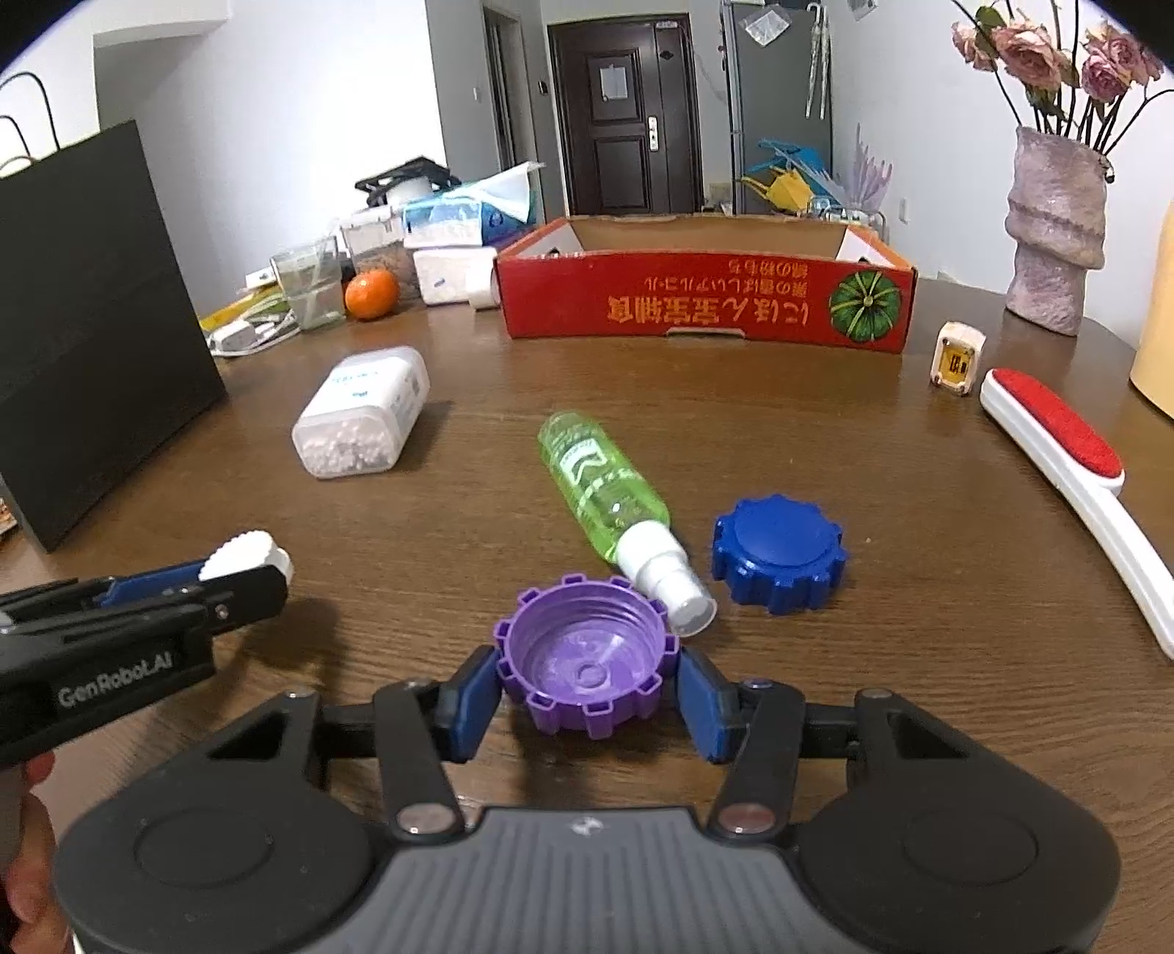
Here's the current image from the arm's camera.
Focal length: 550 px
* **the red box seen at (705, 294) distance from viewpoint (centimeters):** 37.6
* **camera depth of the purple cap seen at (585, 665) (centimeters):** 15.0
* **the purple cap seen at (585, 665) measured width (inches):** 1.9
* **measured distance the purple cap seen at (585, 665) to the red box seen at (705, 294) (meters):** 0.323
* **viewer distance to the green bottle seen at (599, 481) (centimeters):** 21.5
